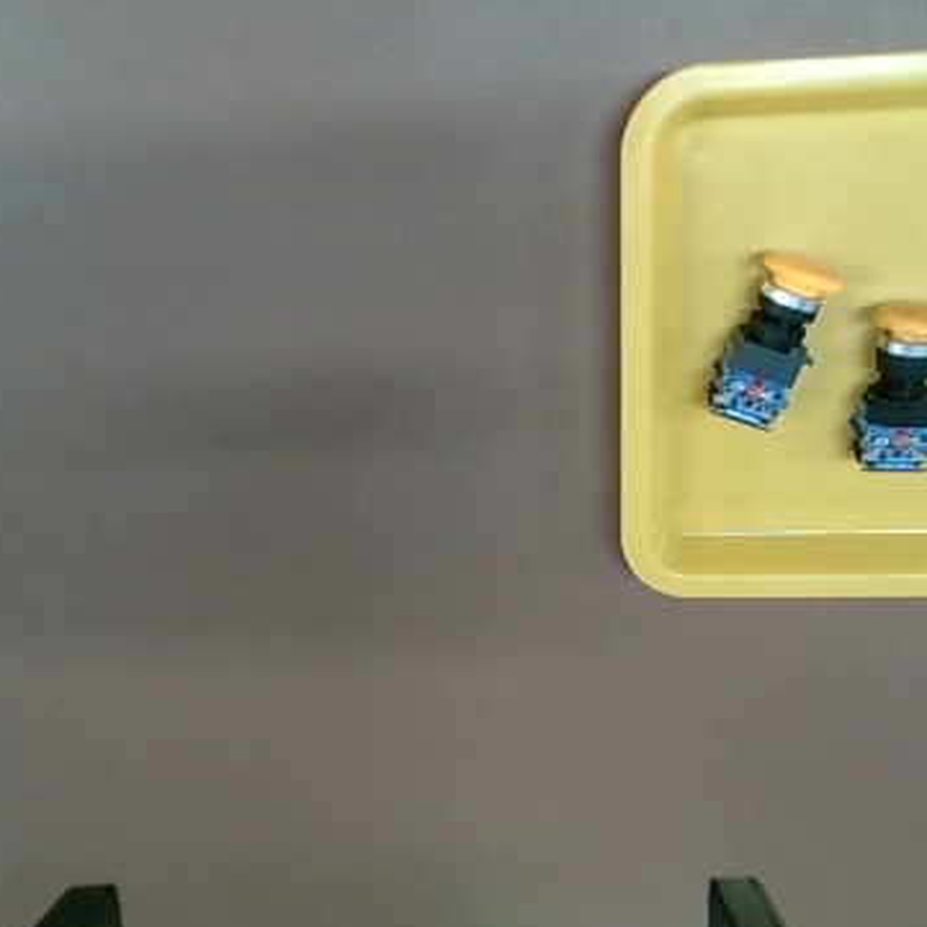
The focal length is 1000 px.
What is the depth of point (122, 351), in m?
0.536
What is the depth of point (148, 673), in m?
0.631
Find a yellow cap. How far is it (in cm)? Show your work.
Position in the image: (794, 274)
Edge pixels: (762, 257), (834, 293)
Size in pixels = sqrt((834 - 762)^2 + (293 - 257)^2) = 80 px
Actual size ≈ 3.7 cm
Depth = focal length * actual size / size in pixels = 1000 * 3.7 / 80 = 46.2 cm
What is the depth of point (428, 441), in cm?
54.4
